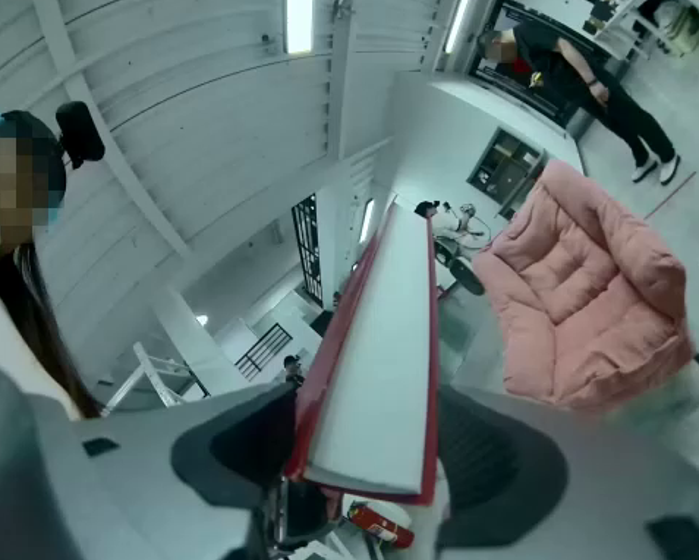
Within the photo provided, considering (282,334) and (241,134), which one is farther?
(282,334)

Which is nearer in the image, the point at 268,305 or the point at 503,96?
the point at 503,96

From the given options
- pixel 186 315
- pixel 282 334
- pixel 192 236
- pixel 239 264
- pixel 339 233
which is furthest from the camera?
pixel 282 334

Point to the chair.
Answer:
(597,285)

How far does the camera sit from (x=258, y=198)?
2.040 meters

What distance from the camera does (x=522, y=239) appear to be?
2.413 ft

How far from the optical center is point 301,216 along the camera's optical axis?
405.8 cm

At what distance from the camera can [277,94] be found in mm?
1447

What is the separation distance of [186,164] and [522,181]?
10.547 feet

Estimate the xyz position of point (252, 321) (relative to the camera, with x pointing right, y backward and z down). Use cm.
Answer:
(-290.5, -632.6, 125.7)

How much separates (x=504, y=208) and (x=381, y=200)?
210.1cm

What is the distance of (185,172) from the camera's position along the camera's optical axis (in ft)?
4.437

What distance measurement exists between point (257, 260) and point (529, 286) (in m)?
5.762

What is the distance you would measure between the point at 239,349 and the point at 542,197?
700.4 centimetres

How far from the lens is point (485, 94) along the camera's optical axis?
7.133 ft

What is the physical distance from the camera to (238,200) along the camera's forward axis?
192.3 cm

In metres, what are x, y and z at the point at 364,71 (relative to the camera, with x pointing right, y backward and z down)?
(0.123, -1.795, -2.214)

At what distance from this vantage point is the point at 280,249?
19.484ft
